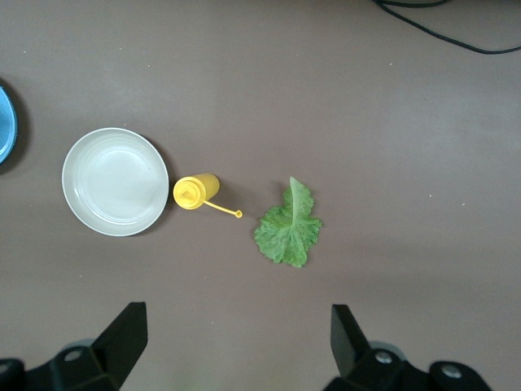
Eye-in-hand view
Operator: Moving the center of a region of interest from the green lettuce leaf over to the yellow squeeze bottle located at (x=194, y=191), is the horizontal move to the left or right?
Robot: left
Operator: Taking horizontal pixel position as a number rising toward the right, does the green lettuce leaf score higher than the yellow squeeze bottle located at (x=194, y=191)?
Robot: yes
